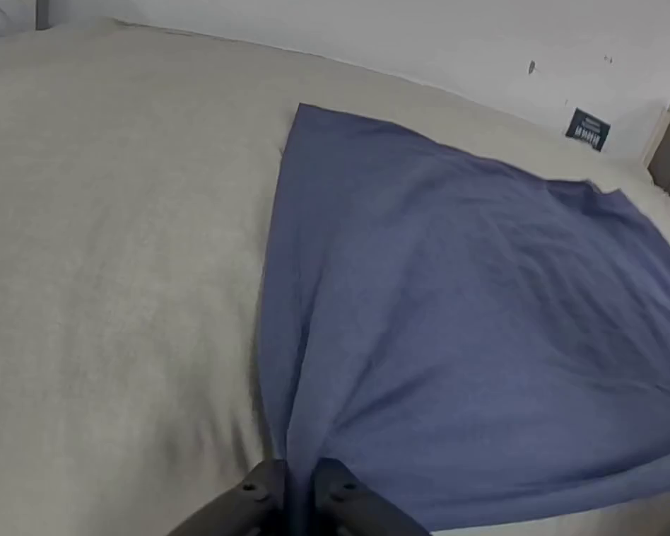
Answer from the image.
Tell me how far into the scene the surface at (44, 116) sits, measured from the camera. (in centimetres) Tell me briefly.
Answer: 35.5 cm or so.
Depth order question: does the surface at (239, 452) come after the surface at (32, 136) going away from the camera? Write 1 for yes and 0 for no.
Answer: 0
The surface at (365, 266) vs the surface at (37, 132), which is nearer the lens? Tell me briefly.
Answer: The closer one is the surface at (365, 266).
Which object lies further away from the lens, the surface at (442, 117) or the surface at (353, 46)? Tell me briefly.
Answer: The more distant is the surface at (353, 46).
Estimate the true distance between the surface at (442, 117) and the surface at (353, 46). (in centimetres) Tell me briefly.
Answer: Roughly 55.7 cm.
